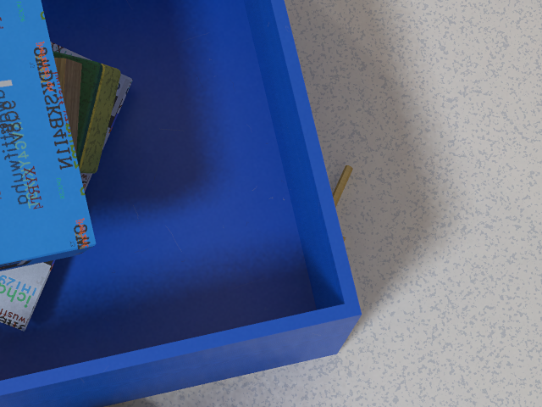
Where along the depth axis is the surface at x=146, y=41, counting from the camera? -> ~0.64 m
Guess how far the surface at x=302, y=226 is from the lens. -> ~0.57 m
The surface at x=476, y=70 is how far from the surface at x=233, y=74? -> ~0.16 m
Tell me how far into the scene the surface at x=277, y=135 sits, measured from the camera. -> ~0.61 m
